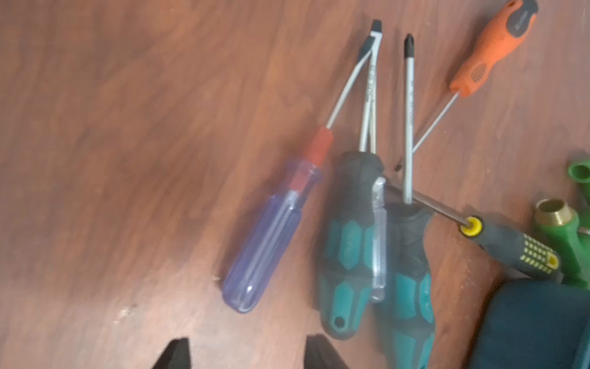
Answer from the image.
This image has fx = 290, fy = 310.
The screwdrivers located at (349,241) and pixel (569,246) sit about 0.246 meters from each other.
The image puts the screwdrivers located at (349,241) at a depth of 0.171 meters.
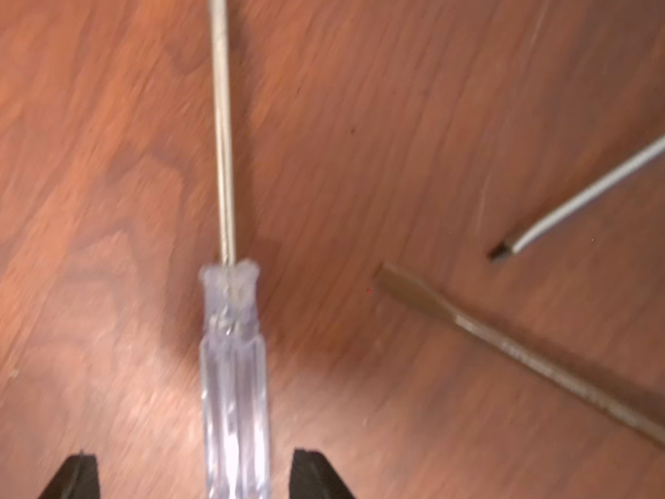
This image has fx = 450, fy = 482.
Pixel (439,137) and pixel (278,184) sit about 0.042 meters from each other.
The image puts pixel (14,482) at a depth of 0.125 meters.
